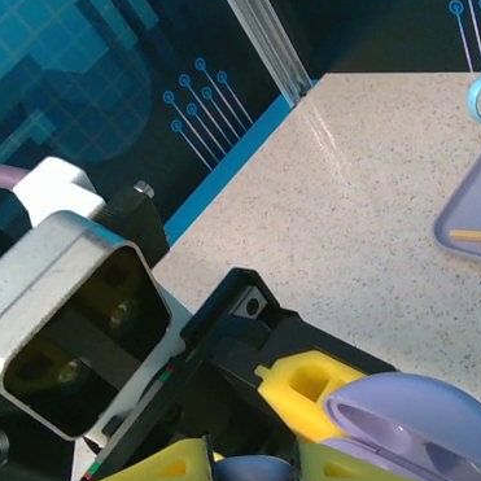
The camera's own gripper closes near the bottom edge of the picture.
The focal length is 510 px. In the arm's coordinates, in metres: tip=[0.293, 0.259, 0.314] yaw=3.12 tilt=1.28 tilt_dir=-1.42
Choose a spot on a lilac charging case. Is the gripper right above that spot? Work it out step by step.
Lilac charging case: at (410, 425)
Where the gripper would land: (257, 471)
Error right in the picture ≈ 0.025 m
Error up in the picture ≈ 0.014 m
Picture right, in the arm's axes = (cos(yaw), sin(yaw)) = (cos(3.12), sin(3.12)) = (-1.000, 0.022)
Picture up, in the arm's axes = (-sin(yaw), cos(yaw)) = (-0.022, -1.000)
Move = error right × picture right + error up × picture up = 0.025 × (-1.000, 0.022) + 0.014 × (-0.022, -1.000) = (-0.025, -0.013) m
Goal = tip + move = (0.293, 0.259) + (-0.025, -0.013) = (0.268, 0.246) m
Distance to move = √((-0.025)² + (-0.013)²) = 0.028 m
Lined up (within 0.02 m)? 0.028 ≥ 0.02, so no
